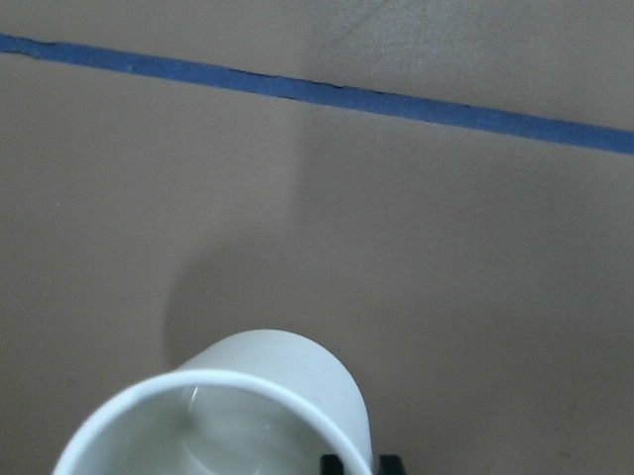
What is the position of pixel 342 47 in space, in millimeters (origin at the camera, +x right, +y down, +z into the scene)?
(11, -86, 208)

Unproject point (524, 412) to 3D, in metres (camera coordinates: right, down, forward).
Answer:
(0.090, 0.077, 0.200)

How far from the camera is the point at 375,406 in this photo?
20.5 centimetres

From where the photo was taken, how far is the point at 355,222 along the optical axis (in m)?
0.207

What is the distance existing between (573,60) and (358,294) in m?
0.140

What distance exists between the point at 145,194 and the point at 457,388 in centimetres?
16.7

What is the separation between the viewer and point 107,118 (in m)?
0.216

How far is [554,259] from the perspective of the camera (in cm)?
20.0

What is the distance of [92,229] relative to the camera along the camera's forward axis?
0.216 m

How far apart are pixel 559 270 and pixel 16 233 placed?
0.251m

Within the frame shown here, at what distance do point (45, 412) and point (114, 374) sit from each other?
1.54 inches

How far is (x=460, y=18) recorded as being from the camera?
0.670 ft

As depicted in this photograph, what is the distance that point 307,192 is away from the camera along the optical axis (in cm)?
20.8

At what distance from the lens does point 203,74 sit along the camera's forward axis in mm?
213

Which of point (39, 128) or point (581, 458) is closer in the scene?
point (581, 458)

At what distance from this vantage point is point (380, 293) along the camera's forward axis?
0.206 meters

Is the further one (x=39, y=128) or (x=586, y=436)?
(x=39, y=128)

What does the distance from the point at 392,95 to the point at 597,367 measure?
149 mm

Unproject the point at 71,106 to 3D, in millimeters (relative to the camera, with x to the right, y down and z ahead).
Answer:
(-117, -62, 217)

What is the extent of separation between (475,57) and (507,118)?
3.0cm
